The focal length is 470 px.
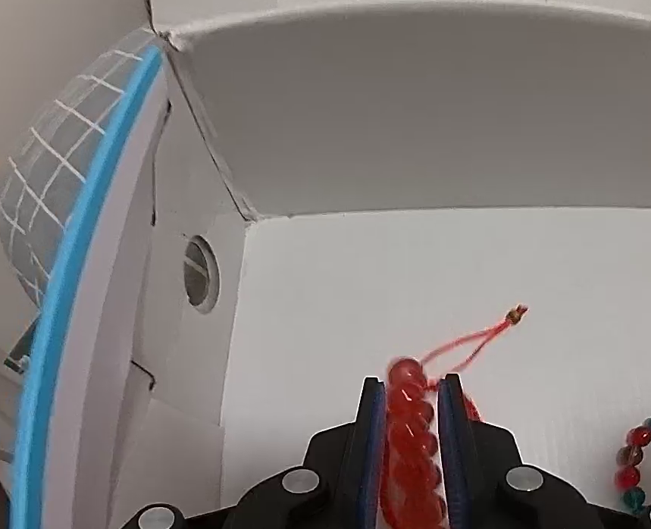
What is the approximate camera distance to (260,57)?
16.6 centimetres

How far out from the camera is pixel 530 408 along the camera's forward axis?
17.9cm

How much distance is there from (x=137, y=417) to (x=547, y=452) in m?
0.159

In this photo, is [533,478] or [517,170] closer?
[533,478]

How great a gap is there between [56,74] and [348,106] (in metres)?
0.765

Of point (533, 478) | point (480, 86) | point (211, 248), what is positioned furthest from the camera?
point (211, 248)

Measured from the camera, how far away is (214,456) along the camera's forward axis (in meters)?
0.186

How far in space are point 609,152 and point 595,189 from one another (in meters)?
0.029

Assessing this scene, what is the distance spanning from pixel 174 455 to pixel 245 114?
0.138 meters

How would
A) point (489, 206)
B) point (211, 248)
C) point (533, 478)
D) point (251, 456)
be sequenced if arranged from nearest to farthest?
point (533, 478) < point (251, 456) < point (211, 248) < point (489, 206)

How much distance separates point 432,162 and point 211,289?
0.382ft

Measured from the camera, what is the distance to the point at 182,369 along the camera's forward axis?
0.568 ft

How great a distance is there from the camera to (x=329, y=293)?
0.225 metres

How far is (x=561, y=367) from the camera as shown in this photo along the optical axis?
18.5 centimetres

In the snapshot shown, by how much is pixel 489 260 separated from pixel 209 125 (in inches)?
5.77

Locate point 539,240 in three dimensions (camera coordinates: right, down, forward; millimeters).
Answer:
(108, -13, 220)

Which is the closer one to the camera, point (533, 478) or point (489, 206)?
point (533, 478)

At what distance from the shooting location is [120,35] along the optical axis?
74.3 cm

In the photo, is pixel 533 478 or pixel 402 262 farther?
pixel 402 262

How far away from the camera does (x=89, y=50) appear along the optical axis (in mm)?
712

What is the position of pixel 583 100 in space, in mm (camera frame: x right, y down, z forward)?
(106, -72, 167)

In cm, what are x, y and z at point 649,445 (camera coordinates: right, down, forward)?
(13.9, 8.0, 15.6)

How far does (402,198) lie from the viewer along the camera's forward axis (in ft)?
0.770
